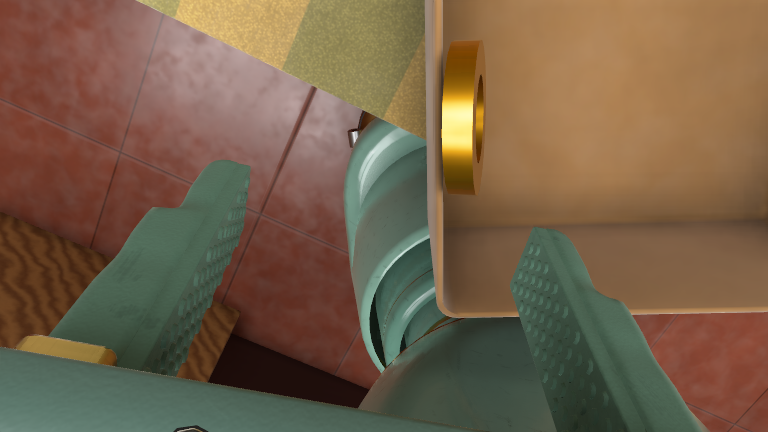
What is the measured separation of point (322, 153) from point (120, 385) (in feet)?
3.92

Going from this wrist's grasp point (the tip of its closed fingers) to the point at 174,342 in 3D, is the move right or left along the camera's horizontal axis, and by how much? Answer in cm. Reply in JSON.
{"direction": "left", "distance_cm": 3.6}

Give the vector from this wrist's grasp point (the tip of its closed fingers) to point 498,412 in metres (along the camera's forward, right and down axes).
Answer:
(0.200, 0.070, 0.118)

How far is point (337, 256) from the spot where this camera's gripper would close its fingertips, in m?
1.19

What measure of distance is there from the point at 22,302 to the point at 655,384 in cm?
127.0

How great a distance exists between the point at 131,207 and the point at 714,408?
1519 mm

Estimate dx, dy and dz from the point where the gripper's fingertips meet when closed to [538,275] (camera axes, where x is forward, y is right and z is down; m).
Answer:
(-0.011, 0.037, 0.011)

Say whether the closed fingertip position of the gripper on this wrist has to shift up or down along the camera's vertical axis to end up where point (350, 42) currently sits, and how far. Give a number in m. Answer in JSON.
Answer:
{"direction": "up", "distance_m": 0.124}

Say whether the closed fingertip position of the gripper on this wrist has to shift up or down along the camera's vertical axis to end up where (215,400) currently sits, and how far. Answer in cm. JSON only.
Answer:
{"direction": "down", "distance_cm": 1.7}

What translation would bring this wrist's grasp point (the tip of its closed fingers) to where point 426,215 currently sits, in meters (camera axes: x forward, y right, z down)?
(0.595, 0.055, -0.004)

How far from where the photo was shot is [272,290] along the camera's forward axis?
1375mm

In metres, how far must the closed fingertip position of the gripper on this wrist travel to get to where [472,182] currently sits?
0.13

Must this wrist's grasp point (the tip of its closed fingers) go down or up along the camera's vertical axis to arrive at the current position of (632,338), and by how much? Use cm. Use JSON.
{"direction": "down", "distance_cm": 2.1}

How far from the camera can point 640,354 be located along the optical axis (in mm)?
110

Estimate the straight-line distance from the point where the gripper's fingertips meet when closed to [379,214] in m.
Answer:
0.69

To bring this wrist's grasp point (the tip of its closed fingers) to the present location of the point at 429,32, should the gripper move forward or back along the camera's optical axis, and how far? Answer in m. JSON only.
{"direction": "forward", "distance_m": 0.170}

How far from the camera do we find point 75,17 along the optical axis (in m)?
1.15

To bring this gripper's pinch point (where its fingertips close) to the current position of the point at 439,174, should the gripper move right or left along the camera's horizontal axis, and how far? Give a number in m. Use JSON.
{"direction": "right", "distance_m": 0.028}

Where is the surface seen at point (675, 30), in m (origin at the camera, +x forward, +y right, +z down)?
(0.386, 0.196, -0.125)

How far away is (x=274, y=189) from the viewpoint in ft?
4.19
